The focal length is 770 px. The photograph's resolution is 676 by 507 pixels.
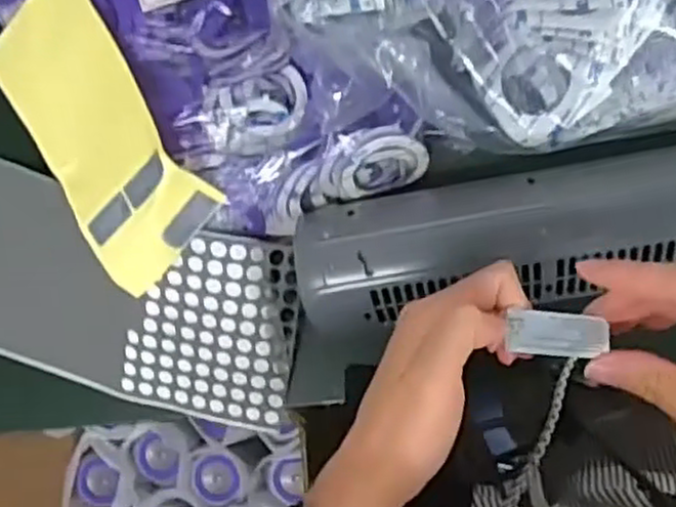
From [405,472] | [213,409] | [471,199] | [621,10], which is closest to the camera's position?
[405,472]

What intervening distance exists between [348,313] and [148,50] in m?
0.223

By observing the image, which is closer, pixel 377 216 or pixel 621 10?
pixel 621 10

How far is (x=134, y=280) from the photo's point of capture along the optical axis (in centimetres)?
54.2

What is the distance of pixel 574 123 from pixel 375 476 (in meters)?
0.268

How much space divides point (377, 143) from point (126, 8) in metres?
0.192

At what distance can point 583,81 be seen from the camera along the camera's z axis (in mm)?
462

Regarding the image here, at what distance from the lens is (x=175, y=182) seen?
49.6 cm

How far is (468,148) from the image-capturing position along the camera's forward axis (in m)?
0.510

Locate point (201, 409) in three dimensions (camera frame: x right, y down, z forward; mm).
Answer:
(-102, 117, 572)

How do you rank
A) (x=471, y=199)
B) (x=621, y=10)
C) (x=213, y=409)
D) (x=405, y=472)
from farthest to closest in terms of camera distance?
(x=213, y=409) → (x=471, y=199) → (x=621, y=10) → (x=405, y=472)

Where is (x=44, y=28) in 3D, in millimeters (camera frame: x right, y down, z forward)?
(-203, -155, 545)

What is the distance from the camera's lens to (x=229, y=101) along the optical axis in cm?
54.0

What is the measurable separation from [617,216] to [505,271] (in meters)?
0.141

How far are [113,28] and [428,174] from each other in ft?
0.762

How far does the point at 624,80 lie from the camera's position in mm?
473

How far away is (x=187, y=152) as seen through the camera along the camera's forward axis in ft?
1.753

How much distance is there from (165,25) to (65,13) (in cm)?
7.0

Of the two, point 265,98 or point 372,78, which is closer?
point 372,78

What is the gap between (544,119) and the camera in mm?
481

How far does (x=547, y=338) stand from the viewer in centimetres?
33.7

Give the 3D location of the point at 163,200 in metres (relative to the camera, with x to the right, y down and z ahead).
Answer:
(-0.112, -0.034, 0.501)
